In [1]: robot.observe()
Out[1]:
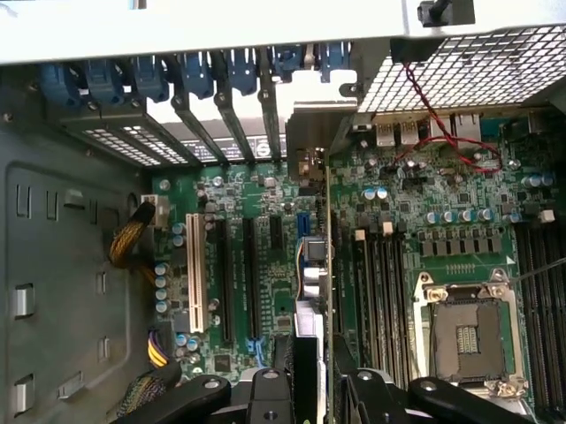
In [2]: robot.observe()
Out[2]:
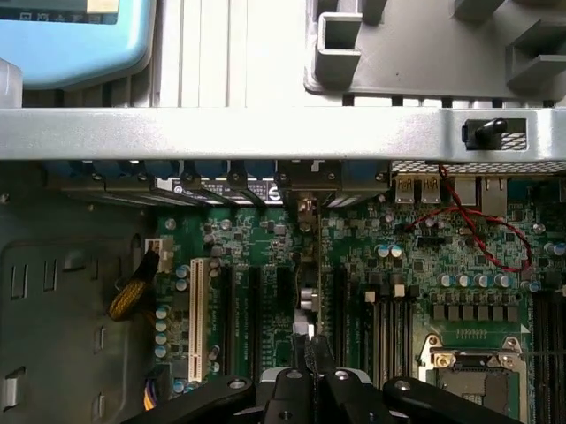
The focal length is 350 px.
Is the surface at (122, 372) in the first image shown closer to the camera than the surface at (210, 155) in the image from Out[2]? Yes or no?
no

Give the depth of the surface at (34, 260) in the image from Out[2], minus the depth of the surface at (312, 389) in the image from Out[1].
26 millimeters

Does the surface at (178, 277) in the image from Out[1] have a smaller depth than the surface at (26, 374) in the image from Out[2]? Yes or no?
no

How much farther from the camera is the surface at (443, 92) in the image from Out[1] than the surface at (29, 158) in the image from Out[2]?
95 millimeters

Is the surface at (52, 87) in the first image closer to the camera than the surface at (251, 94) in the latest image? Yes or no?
yes

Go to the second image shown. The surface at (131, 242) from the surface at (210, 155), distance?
approximately 157 millimeters

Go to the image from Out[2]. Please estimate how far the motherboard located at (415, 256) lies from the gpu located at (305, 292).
approximately 103 millimeters

